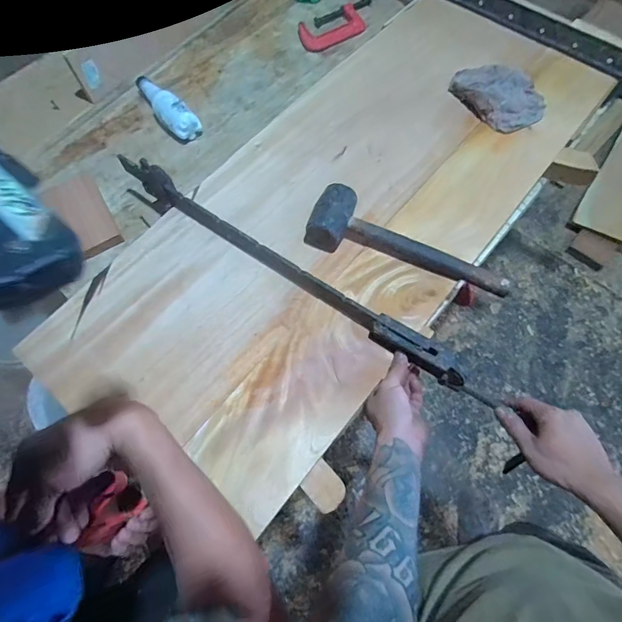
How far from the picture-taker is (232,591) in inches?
14.40

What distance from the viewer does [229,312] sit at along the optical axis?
632 mm

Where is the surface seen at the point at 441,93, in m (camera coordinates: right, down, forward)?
(0.259, -0.432, 0.796)

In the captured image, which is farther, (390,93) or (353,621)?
(390,93)

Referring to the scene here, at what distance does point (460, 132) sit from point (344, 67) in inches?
10.99

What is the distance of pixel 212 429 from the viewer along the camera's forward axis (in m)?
0.553

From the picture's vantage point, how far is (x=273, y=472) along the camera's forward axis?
53.4 cm

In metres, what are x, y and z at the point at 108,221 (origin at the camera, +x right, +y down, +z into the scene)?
(-0.363, -0.160, 0.733)

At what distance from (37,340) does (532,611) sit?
2.239ft

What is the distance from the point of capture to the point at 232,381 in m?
0.585

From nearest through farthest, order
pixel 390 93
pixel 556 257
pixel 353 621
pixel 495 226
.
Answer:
pixel 353 621, pixel 495 226, pixel 390 93, pixel 556 257

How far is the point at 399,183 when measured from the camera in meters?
0.715

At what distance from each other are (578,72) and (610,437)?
113.8 centimetres

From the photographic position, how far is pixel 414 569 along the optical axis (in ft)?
1.356

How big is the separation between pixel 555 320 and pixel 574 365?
0.175 meters

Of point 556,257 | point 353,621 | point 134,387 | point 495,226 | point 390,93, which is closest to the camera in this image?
point 353,621

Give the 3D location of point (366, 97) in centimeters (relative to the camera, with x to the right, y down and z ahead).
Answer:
(11.0, -42.3, 79.4)

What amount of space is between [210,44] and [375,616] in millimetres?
1117

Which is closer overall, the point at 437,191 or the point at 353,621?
the point at 353,621

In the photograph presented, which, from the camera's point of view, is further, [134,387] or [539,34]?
[539,34]

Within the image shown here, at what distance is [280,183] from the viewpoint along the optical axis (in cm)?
71.5

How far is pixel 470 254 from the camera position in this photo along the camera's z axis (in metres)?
0.665

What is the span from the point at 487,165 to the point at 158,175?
0.572 meters
